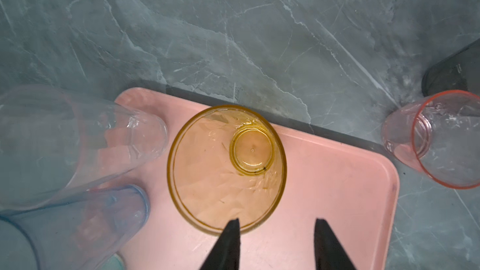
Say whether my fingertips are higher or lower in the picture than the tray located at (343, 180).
lower
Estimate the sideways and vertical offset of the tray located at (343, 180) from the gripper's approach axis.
right: 9.2 cm, then down: 11.9 cm
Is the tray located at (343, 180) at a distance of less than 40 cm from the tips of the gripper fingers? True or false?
true
